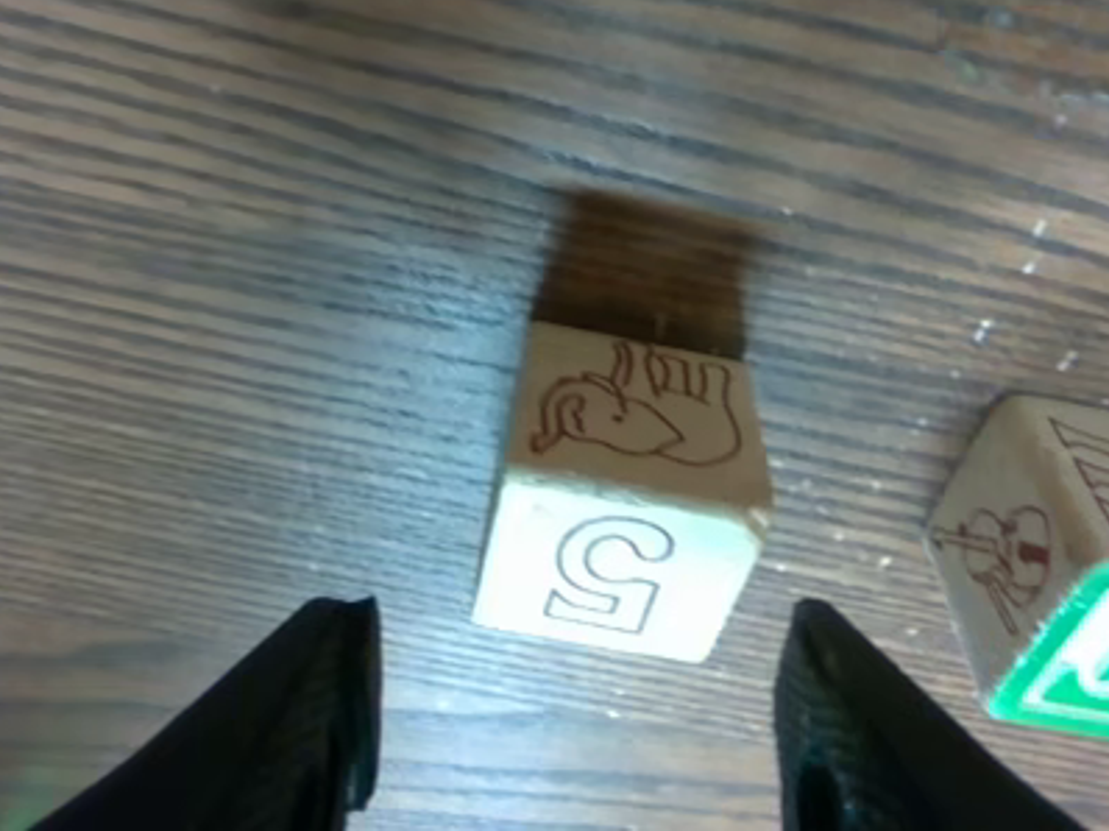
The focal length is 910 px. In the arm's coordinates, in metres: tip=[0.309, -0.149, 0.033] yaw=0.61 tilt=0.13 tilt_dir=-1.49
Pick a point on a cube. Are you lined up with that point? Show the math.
Cube: at (633, 500)
Spot straight below the gripper: (544, 569)
Gap right in the picture ≈ 0.010 m
Gap up in the picture ≈ 0.010 m
Picture right, in the arm's axes = (cos(yaw), sin(yaw)) = (cos(0.61), sin(0.61)) = (0.820, 0.573)
Picture up, in the arm's axes = (-sin(yaw), cos(yaw)) = (-0.573, 0.820)
Move = gap right × picture right + gap up × picture up = 0.010 × (0.820, 0.573) + 0.010 × (-0.573, 0.820) = (0.002, 0.014) m
Goal = tip + move = (0.309, -0.149) + (0.002, 0.014) = (0.311, -0.135) m
Length of the move = √(0.002² + 0.014²) = 0.014 m
Lined up (within 0.02 m)? 0.014 < 0.02, so yes
